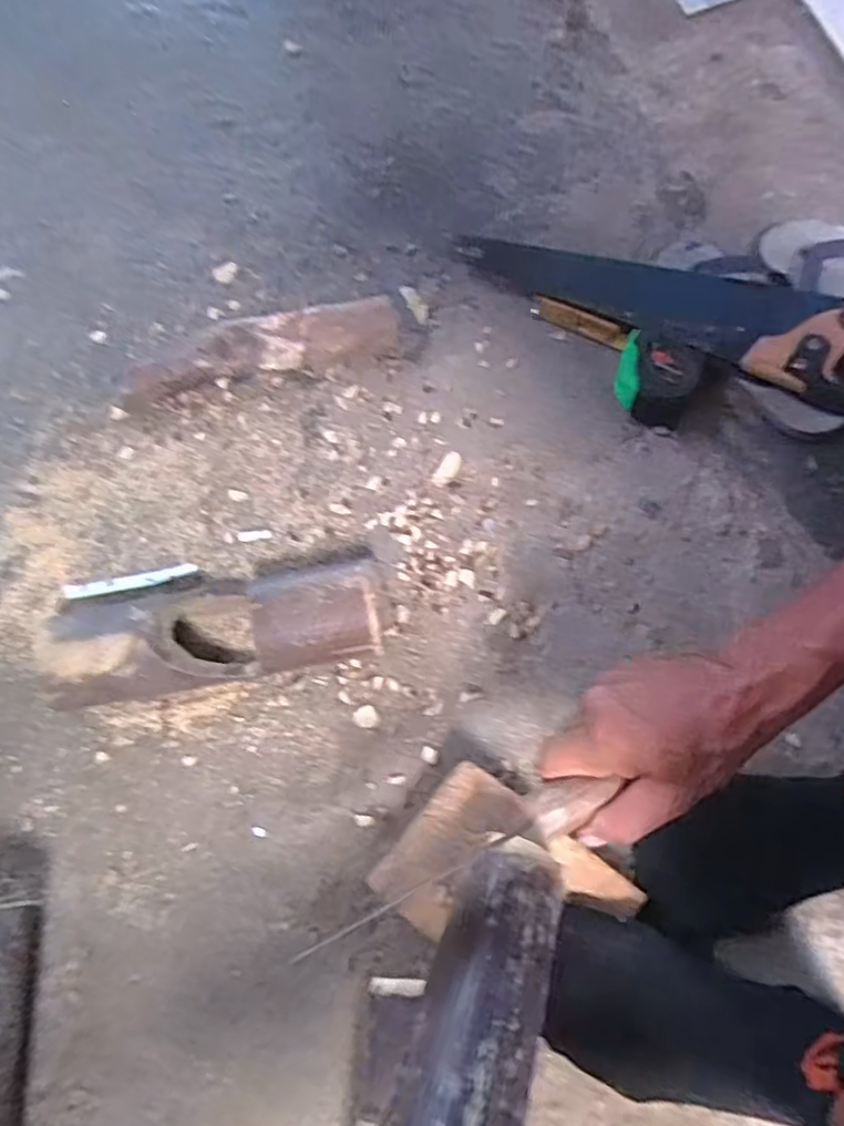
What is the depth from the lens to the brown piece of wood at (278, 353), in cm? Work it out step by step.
Edge pixels: (129, 381), (403, 323)
True size across the view ~ 27.6 cm
Apparent size = sqrt((403 - 129)**2 + (381 - 323)**2) = 280 px
Focal length ~ 680 px
Depth = focal length * true size / apparent size = 680 * 27.6 / 280 = 67.0 cm
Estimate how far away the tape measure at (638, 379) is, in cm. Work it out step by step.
Edge pixels: (535, 314), (704, 376)
True size across the view ~ 17.5 cm
Apparent size = sqrt((704 - 535)**2 + (376 - 314)**2) = 180 px
Depth = focal length * true size / apparent size = 680 * 17.5 / 180 = 66.1 cm
